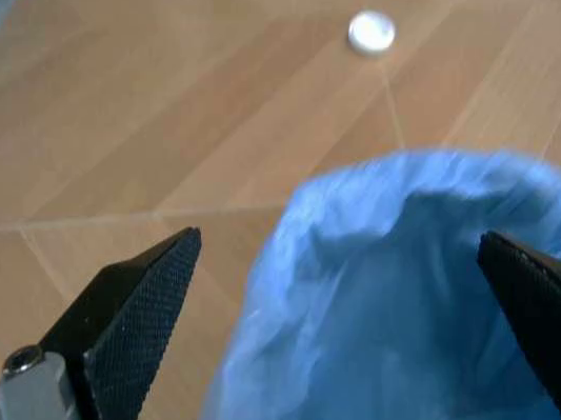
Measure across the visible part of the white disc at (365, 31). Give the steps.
Real size ≈ 10.1 cm
Opposite edges: (349, 29), (395, 35)
Size in the image = √((395 − 349)² + (35 − 29)²) = 46 px
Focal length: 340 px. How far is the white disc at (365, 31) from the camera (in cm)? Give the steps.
Distance from the camera = focal length × real size / size in the image = 340 × 10.1 / 46 = 74.7 cm
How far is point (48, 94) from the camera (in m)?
0.64
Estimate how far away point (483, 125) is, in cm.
62.5
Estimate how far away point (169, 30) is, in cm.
74.1
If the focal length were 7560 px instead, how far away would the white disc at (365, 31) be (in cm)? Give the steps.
Distance from the camera = focal length × real size / size in the image = 7560 × 10.1 / 46 = 1659.9 cm
